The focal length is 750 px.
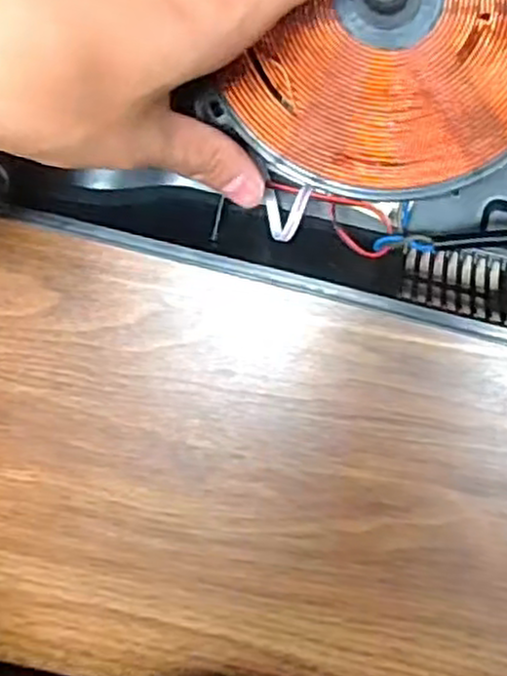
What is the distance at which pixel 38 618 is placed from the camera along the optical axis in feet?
1.264

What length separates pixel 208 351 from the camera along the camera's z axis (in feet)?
1.168

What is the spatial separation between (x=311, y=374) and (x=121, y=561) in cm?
12.2

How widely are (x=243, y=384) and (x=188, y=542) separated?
7.4cm

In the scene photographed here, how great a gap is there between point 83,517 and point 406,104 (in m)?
0.237

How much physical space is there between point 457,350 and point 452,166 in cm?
8.9

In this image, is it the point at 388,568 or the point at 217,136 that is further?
the point at 388,568

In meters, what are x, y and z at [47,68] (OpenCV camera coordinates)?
(-0.054, -0.070, 0.189)

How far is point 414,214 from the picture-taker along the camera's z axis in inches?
12.53

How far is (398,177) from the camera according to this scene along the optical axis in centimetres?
29.4

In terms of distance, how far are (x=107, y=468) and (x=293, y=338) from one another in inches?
4.13

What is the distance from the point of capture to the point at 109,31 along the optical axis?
0.640 feet

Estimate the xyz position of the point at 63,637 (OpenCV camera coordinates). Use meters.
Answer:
(-0.084, 0.131, 0.384)

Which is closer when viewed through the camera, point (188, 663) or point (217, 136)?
point (217, 136)

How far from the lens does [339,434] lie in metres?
0.350

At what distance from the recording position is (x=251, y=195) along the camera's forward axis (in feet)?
0.916

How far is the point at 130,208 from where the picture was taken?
1.034 feet

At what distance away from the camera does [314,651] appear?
0.366m

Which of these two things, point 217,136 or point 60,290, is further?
point 60,290

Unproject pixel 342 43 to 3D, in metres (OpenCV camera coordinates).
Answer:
(0.035, -0.117, 0.279)

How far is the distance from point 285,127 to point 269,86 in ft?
0.058
